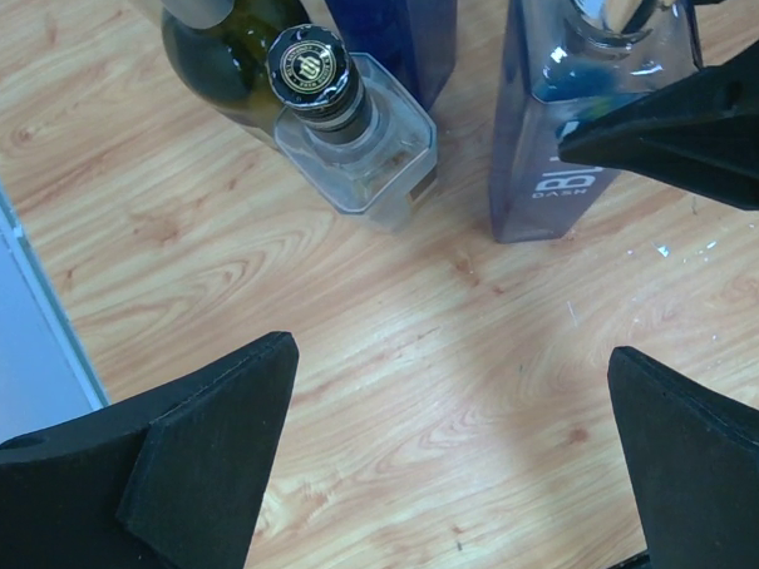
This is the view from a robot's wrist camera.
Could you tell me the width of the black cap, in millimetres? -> 27mm
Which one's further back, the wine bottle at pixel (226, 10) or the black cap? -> the wine bottle
